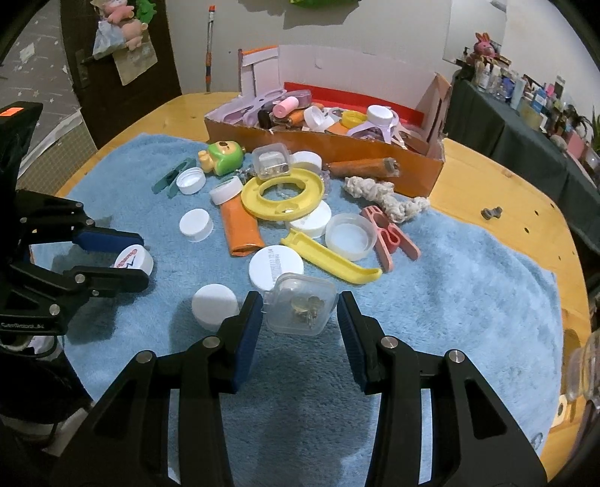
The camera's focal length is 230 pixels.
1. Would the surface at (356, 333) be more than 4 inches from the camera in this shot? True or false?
false
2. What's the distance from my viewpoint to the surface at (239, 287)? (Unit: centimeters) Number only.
16.1
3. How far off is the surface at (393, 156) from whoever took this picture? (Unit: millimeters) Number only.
186
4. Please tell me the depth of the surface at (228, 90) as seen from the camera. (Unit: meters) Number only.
1.288
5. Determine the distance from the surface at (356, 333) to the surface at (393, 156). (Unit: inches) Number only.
6.5
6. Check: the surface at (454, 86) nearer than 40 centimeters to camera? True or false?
false
